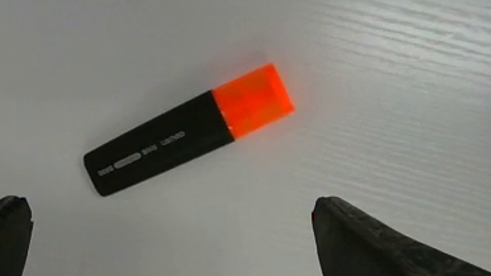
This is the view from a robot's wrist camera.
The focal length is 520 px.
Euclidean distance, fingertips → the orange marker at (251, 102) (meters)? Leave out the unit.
0.108
